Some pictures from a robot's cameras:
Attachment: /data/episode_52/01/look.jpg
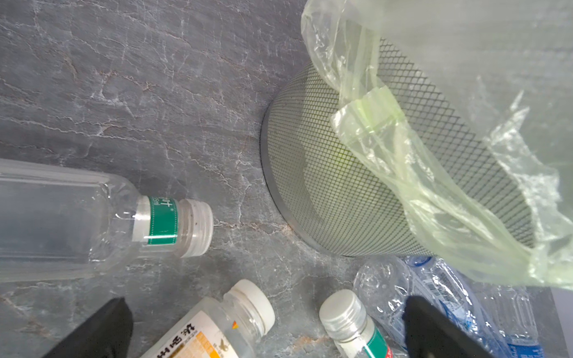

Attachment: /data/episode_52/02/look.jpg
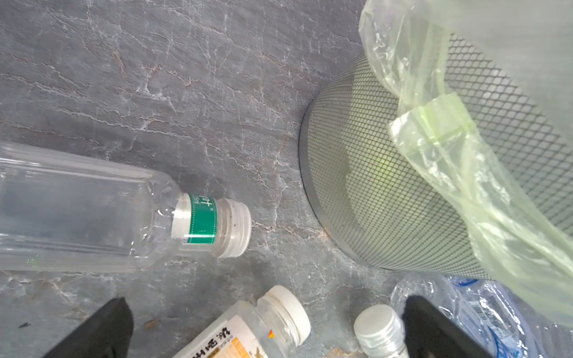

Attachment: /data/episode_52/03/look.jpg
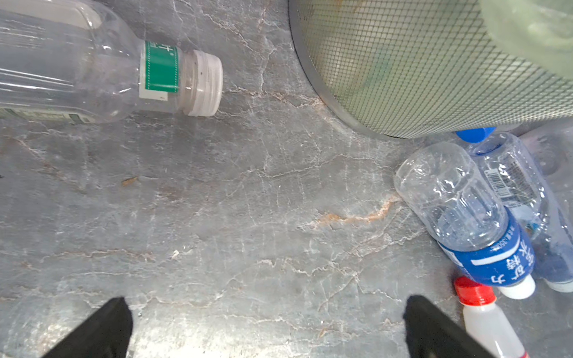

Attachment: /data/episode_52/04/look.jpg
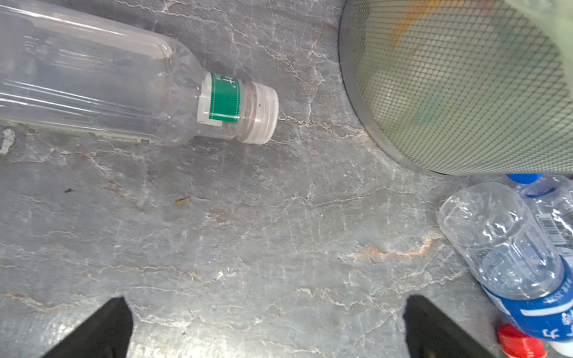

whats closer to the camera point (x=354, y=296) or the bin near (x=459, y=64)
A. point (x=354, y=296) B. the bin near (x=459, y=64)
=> B. the bin near (x=459, y=64)
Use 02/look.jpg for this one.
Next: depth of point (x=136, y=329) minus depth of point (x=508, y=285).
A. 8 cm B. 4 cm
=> B. 4 cm
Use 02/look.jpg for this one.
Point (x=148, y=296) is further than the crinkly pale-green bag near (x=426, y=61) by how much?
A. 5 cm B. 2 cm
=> A. 5 cm
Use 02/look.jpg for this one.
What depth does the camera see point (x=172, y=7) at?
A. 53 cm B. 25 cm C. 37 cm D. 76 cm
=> B. 25 cm
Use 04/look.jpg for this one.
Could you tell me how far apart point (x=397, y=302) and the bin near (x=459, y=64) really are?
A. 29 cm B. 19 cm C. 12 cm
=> B. 19 cm
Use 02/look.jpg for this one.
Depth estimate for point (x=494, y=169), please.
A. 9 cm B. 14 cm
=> B. 14 cm
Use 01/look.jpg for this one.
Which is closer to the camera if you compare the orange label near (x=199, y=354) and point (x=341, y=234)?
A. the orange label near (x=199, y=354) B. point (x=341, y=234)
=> A. the orange label near (x=199, y=354)
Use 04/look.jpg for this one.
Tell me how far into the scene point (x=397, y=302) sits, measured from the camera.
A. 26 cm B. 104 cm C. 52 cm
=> A. 26 cm
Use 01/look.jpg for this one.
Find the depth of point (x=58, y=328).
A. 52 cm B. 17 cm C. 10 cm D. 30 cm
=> B. 17 cm
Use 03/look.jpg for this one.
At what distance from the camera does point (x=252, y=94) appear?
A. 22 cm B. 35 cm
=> A. 22 cm
